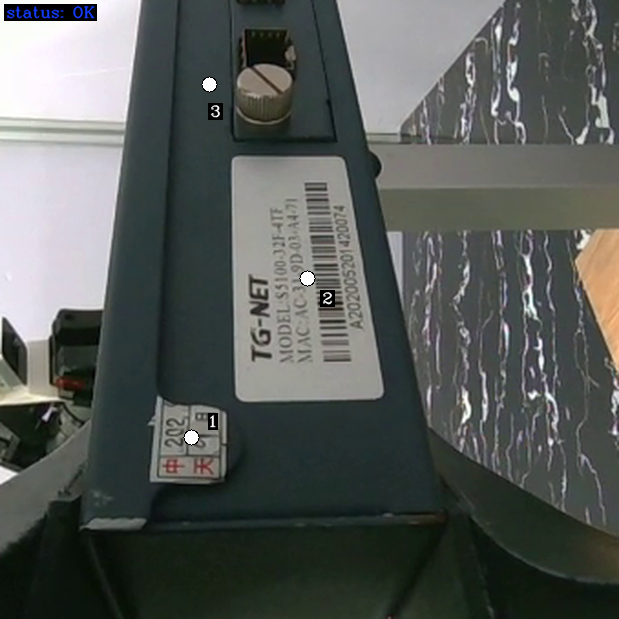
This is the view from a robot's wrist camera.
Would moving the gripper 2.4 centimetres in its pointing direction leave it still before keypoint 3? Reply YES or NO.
YES

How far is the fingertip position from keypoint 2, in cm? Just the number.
4.9

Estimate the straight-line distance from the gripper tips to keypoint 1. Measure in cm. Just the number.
6.0

